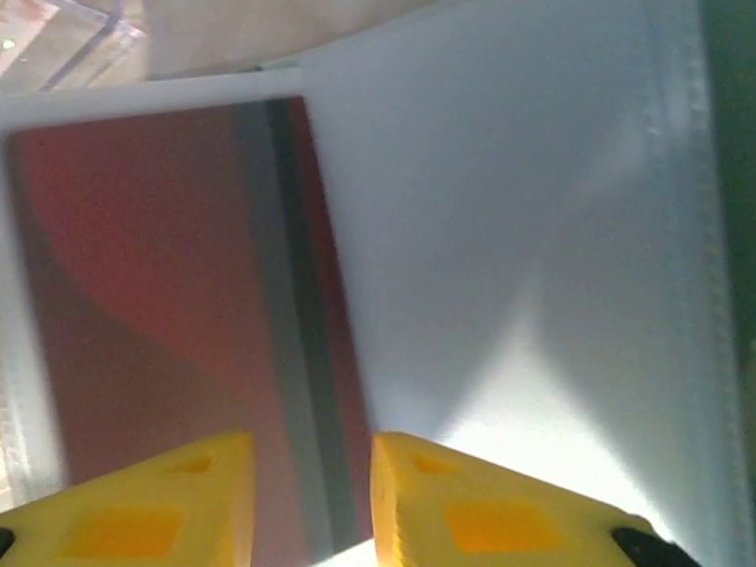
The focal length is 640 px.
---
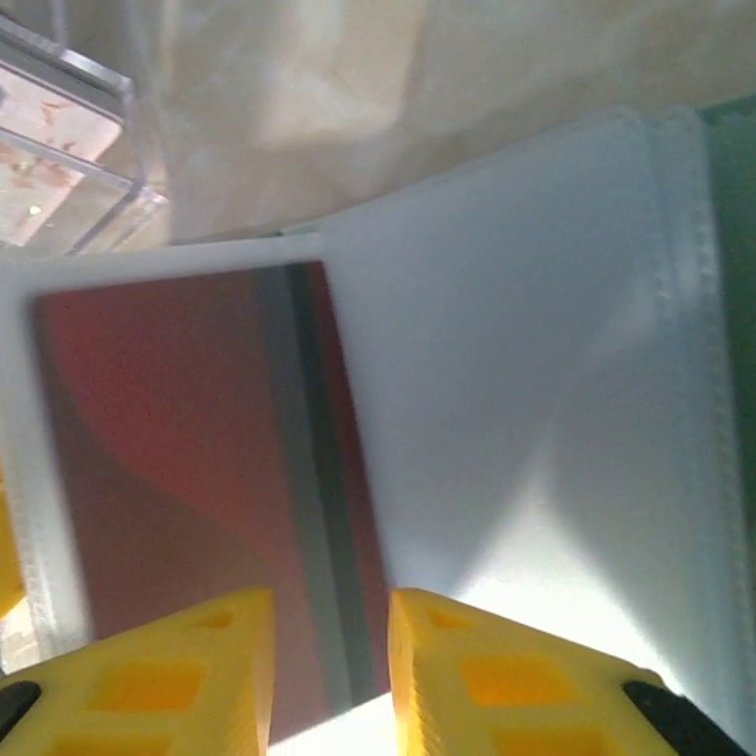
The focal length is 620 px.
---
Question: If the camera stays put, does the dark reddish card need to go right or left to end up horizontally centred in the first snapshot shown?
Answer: Right.

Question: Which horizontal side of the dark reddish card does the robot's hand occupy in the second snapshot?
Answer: Right.

